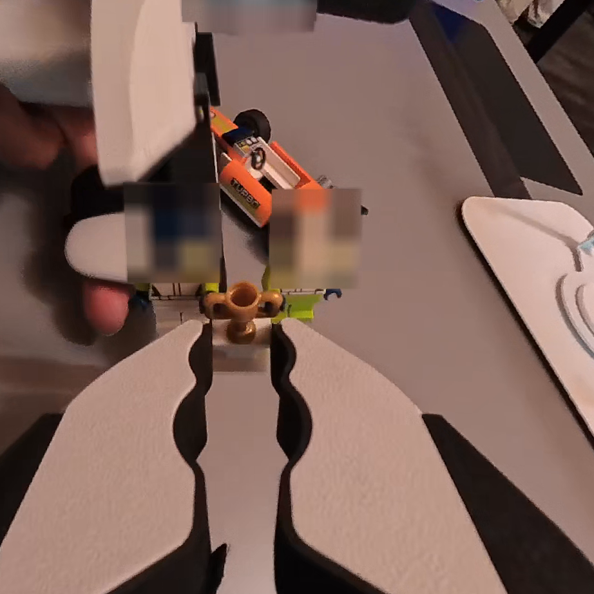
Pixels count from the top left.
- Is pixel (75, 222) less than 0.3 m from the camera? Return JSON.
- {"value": true}
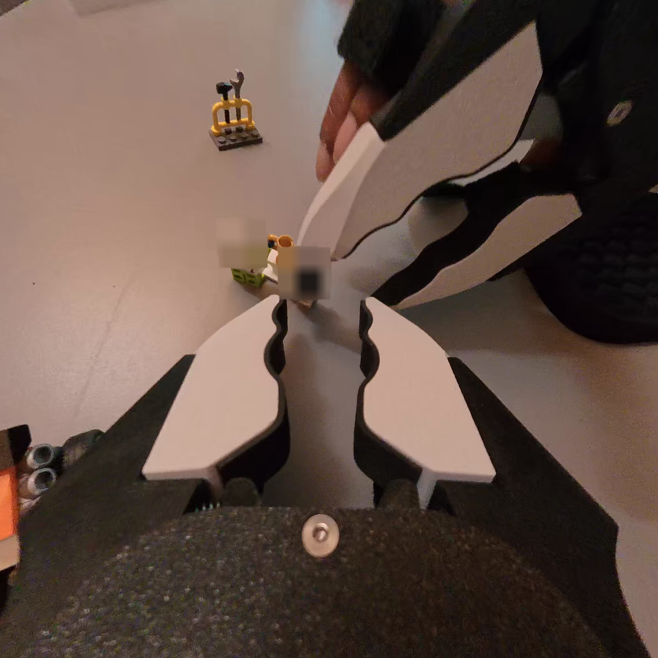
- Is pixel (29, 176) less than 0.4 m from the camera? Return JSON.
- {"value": true}
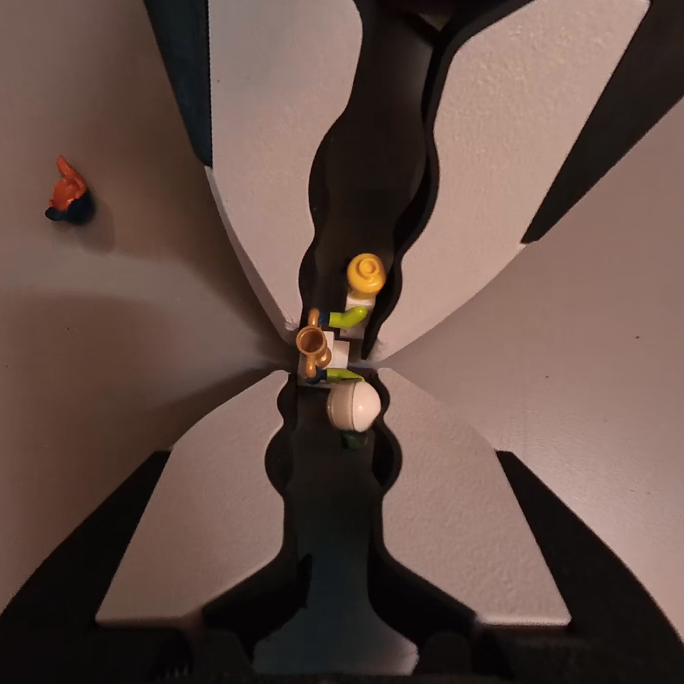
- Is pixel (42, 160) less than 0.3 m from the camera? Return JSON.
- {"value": true}
